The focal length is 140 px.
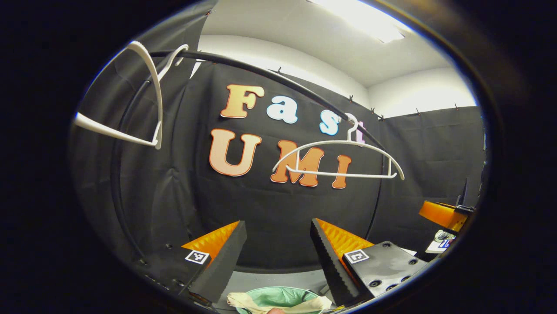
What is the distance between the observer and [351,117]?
35.2 cm

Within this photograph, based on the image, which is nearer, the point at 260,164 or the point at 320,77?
the point at 260,164

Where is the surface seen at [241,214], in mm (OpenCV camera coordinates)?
(-228, 388, 781)

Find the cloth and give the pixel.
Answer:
[278, 304]

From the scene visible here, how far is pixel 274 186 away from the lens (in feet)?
2.723

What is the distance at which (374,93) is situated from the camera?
5.873ft

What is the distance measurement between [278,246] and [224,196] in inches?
21.77

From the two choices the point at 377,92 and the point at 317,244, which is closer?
the point at 317,244

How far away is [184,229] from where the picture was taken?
0.683m

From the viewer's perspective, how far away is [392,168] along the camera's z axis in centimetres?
86.6

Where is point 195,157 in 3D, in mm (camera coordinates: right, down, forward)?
(-530, -14, 784)

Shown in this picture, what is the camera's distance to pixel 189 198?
746mm

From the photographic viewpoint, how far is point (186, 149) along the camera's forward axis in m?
0.764

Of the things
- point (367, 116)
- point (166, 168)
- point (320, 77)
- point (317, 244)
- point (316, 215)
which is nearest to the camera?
point (317, 244)

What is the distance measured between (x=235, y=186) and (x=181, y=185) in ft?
1.220

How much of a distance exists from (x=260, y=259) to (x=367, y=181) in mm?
1093

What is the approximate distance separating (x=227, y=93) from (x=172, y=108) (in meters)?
0.410

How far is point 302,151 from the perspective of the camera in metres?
0.884
